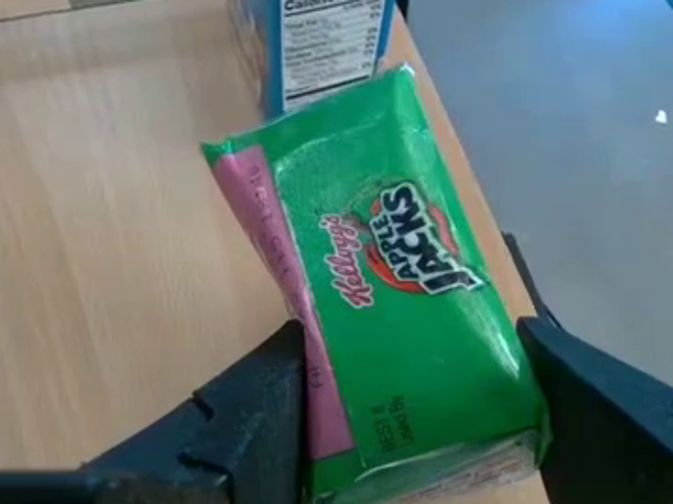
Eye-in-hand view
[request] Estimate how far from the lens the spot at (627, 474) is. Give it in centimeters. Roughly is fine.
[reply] 7
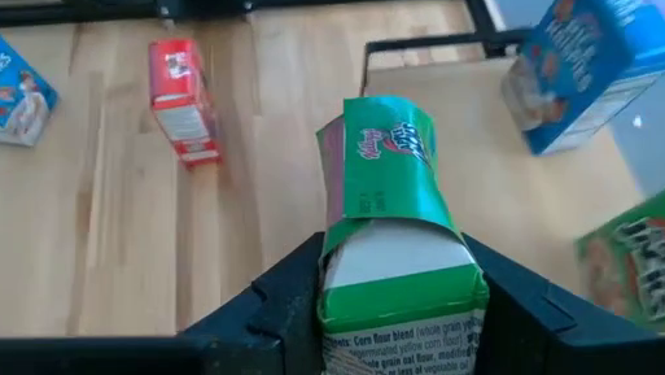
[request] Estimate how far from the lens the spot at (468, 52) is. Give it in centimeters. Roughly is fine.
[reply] 56
